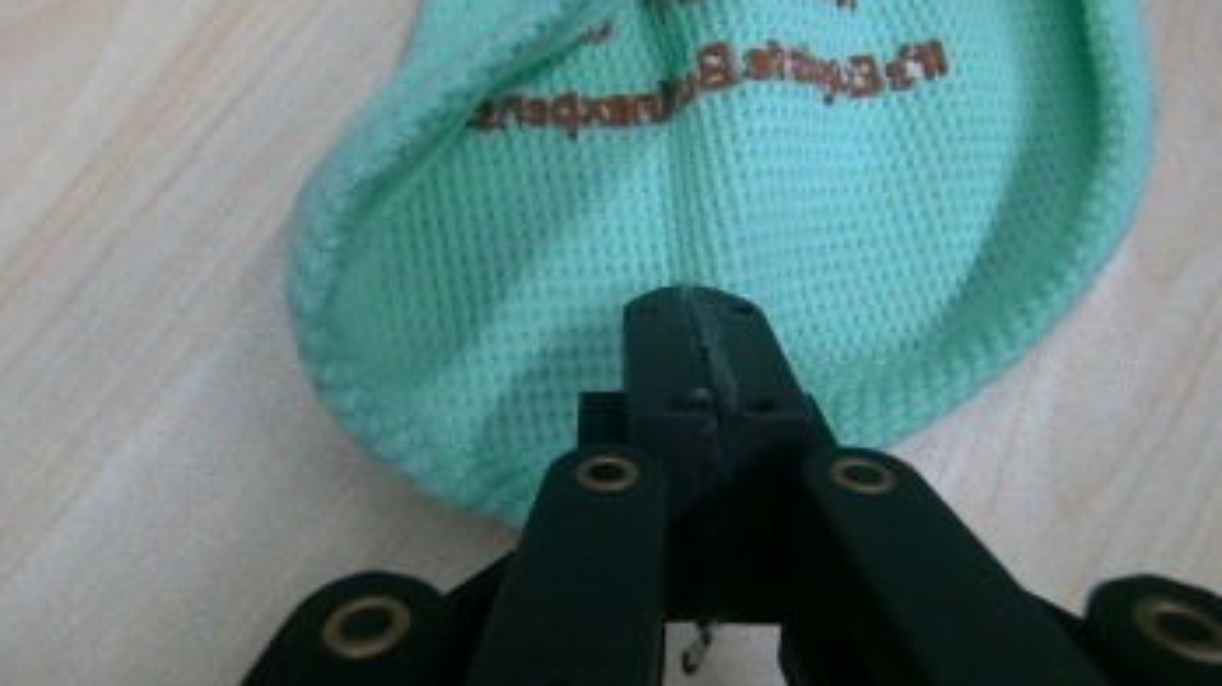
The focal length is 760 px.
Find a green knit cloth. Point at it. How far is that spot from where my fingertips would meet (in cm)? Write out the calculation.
Where the fingertips would meet: at (684, 355), depth ≈ 11.4 cm
Green knit cloth: at (775, 92), depth ≈ 11.9 cm
Forward = object depth − fingertip depth = 11.9 − 11.4 = 0.5 cm
Right of the fingertips ≈ 1.5 cm
Down from the fingertips ≈ -4.1 cm
Distance = √(forward² + right² + down²) = √(0.5² + 1.5² + (-4.1)²) = 4.4 cm
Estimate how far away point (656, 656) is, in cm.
5.2
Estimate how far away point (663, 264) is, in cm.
10.0
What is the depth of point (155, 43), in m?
0.118
